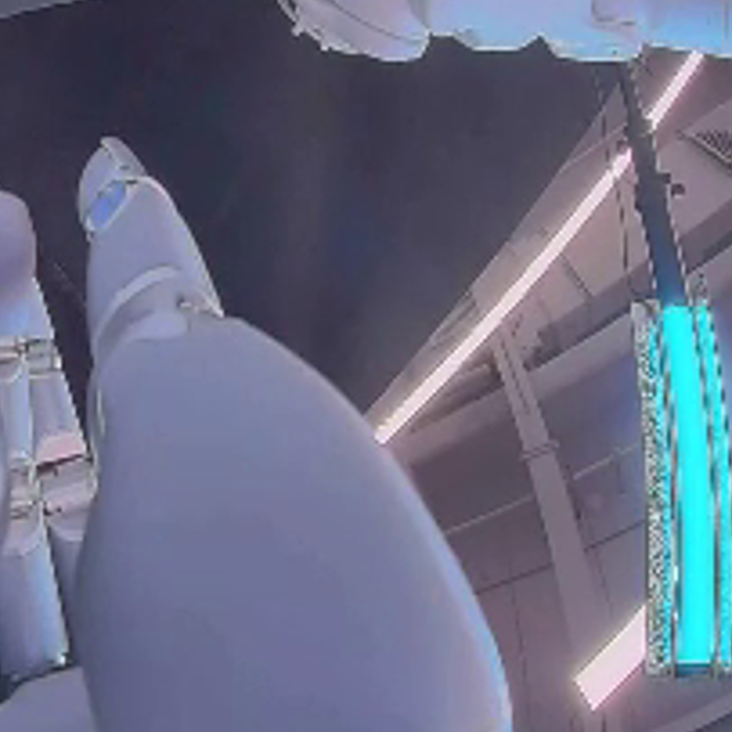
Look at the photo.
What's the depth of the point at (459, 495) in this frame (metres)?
Its depth is about 3.025 m.
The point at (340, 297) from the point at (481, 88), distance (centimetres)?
Close to 59.3 cm.
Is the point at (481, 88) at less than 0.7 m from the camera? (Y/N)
N
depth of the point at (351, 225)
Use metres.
Somewhere near 1.244 m.
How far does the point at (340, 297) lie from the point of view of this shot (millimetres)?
Estimated at 1315 mm.
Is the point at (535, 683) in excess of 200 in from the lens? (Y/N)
N
